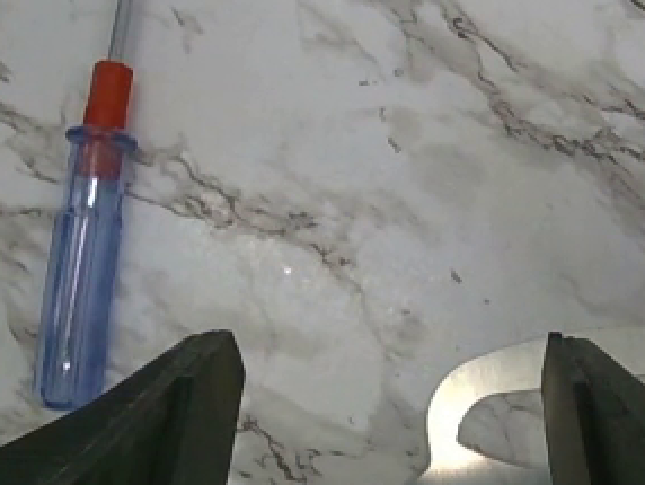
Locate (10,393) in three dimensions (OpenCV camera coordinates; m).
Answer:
(-0.107, 0.052, 0.319)

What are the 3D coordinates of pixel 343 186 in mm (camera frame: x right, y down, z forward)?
(8, -21, 329)

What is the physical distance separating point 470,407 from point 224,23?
6.66 inches

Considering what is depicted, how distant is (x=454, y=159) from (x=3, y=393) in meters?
0.180

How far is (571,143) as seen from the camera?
330 mm

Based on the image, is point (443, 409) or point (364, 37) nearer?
point (443, 409)

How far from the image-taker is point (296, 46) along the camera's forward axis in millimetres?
337

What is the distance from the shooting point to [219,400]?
140 mm

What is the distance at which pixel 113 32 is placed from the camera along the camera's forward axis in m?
0.335

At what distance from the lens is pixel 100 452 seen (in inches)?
3.78

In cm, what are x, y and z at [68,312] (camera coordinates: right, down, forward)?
(-8.4, 2.4, 30.9)

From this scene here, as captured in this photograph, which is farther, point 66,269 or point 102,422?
point 66,269

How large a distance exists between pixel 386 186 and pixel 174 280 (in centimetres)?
8.4

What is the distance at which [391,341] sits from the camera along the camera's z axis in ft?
1.048

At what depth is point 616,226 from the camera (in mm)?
325

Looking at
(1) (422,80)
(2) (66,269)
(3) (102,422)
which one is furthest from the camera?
(1) (422,80)

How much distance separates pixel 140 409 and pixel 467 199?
23.4 centimetres

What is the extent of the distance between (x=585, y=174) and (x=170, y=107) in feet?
0.515

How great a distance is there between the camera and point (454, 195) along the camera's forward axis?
328mm

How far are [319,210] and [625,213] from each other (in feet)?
0.380

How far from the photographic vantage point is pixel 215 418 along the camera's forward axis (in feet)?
0.448

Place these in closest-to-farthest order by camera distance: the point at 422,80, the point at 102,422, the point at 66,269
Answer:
the point at 102,422, the point at 66,269, the point at 422,80
